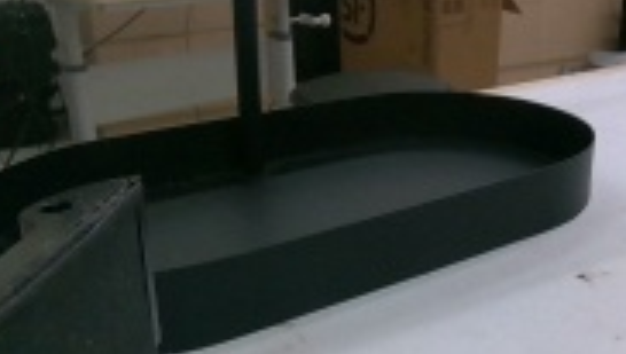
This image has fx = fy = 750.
Who is nearer to the camera, the surface at (524, 293) or the surface at (541, 352)?
surface at (541, 352)

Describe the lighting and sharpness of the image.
Dim and slightly blurry.

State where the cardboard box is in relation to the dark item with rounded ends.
The cardboard box is behind the dark item with rounded ends.

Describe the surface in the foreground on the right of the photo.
It is a flat, whitish surface with a few small dark marks.

What's the depth to the tray at (404, 228)? In inches, please. Leave out the unit.
10.7

